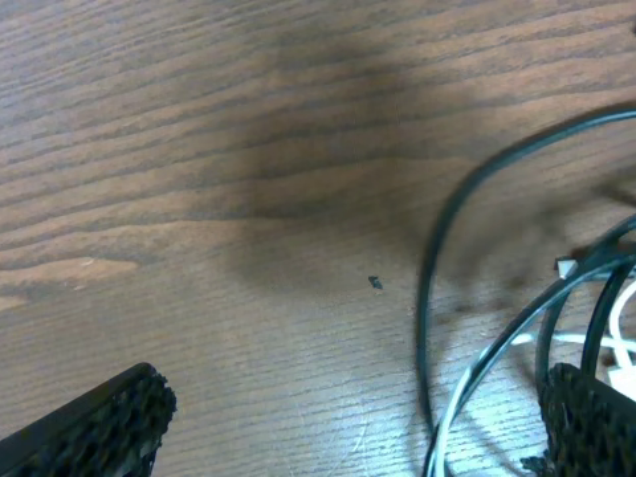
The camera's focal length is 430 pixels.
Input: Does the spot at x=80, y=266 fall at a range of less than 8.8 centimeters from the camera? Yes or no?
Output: no
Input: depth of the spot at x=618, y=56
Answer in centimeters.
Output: About 17.2 centimeters from the camera.
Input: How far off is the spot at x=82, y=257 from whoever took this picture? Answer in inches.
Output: The depth is 8.5 inches.
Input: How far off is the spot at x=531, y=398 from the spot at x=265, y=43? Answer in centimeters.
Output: Around 19.7 centimeters, point to point.
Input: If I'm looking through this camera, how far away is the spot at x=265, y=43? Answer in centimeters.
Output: The spot at x=265, y=43 sits about 20.3 centimeters away.
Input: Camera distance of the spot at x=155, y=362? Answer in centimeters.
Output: Its depth is about 20.5 centimeters.
